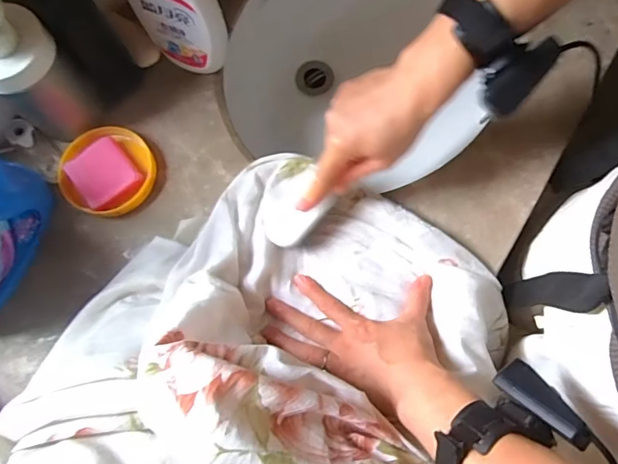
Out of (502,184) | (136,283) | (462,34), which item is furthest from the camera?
(502,184)

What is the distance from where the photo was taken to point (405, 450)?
0.39 meters

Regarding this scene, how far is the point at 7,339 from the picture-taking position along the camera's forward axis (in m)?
0.52

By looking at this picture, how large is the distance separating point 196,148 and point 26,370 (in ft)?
0.94

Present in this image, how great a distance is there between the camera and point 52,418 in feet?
1.29

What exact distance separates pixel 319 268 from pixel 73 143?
0.31 metres

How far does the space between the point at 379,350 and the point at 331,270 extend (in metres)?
0.10

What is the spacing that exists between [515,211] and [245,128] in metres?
0.42

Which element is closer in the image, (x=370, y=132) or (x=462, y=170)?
(x=370, y=132)

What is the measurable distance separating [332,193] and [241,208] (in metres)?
0.11

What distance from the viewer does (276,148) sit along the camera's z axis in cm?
77.4

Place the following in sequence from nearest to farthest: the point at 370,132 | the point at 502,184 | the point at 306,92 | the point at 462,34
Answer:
the point at 462,34, the point at 370,132, the point at 502,184, the point at 306,92

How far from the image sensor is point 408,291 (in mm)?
497

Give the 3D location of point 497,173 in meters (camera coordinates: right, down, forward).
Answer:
(0.212, -0.066, 0.530)

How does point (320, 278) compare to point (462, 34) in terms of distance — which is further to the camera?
point (320, 278)

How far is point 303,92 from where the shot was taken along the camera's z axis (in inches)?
29.93

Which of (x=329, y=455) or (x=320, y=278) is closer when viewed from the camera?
(x=329, y=455)

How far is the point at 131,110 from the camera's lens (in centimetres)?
58.0

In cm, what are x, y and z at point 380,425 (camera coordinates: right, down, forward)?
(5.8, 15.5, 38.7)

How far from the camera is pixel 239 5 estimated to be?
0.61 meters

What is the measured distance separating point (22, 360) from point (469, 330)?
0.45 m

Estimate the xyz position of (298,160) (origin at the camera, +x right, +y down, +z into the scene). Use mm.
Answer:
(-11, -79, 532)

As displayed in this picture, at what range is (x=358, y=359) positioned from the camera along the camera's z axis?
447mm
